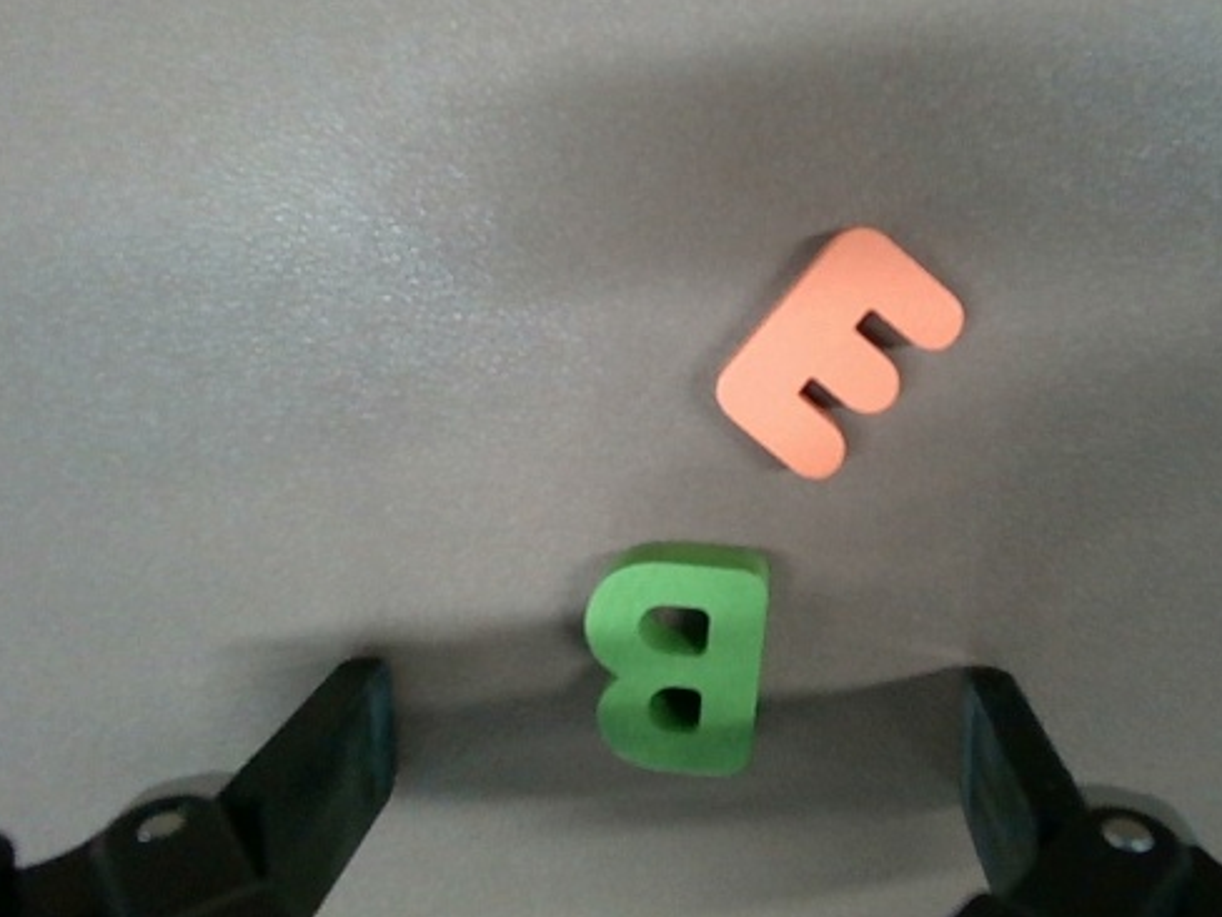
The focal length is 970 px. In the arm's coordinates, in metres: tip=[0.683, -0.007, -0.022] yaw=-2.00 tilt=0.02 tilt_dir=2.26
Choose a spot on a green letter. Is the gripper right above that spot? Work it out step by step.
Green letter: at (677, 610)
Where the gripper would land: (678, 713)
Gap right in the picture: about 0.002 m
Gap up in the picture: about 0.025 m
Picture right, in the arm's axes = (cos(yaw), sin(yaw)) = (cos(-2.00), sin(-2.00)) = (-0.416, -0.909)
Picture up, in the arm's axes = (-sin(yaw), cos(yaw)) = (0.909, -0.416)
Move = gap right * picture right + gap up * picture up = 0.002 * (-0.416, -0.909) + 0.025 * (0.909, -0.416) = (0.022, -0.012) m
Goal = tip + move = (0.683, -0.007) + (0.022, -0.012) = (0.705, -0.019) m
Distance to move = sqrt(0.022^2 + (-0.012)^2) = 0.025 m
Lined up (within 0.02 m)? 0.025 >= 0.02, so no
